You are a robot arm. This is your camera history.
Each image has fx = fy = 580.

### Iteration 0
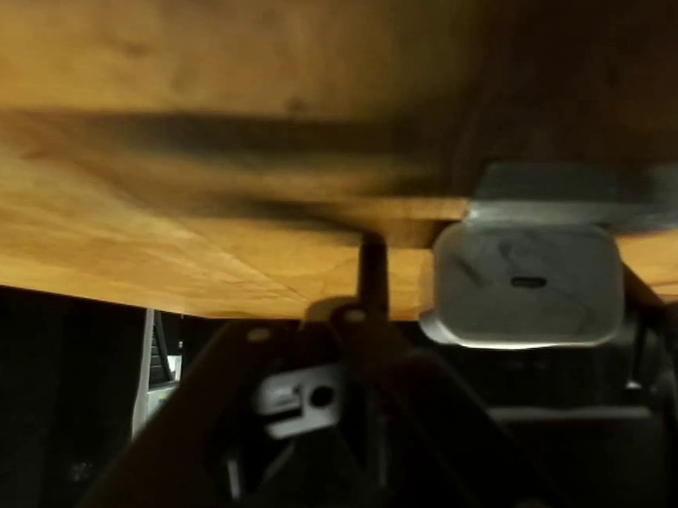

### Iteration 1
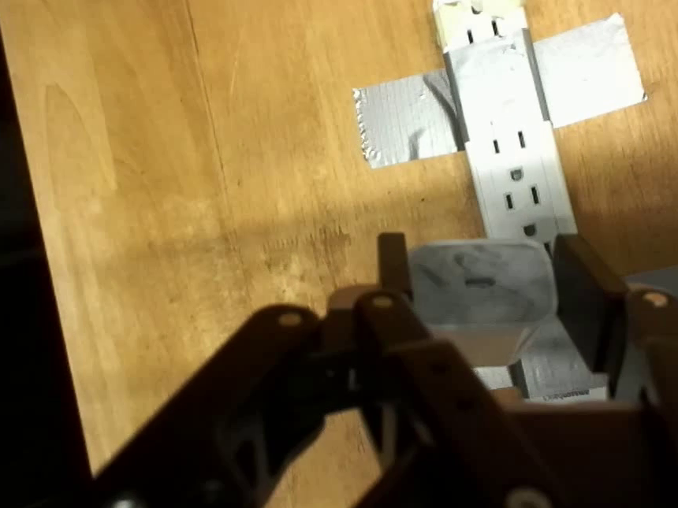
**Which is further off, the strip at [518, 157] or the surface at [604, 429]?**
The strip at [518, 157].

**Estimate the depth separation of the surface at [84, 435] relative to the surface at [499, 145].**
145 millimeters.

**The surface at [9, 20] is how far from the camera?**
429 millimeters.

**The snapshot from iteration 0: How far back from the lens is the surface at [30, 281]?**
295 millimeters.

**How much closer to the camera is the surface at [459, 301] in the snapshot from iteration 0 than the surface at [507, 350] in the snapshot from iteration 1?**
44 millimeters.

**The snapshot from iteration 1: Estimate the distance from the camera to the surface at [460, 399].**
88 millimeters.

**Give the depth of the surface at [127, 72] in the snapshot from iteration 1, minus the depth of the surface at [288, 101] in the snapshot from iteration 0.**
327 millimeters.

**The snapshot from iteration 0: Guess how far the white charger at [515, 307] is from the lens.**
118 millimeters.

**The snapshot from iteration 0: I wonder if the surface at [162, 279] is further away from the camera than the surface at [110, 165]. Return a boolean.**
True

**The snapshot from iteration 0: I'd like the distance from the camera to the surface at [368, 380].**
98 millimeters.

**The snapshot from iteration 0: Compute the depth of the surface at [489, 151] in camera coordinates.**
83 millimeters.

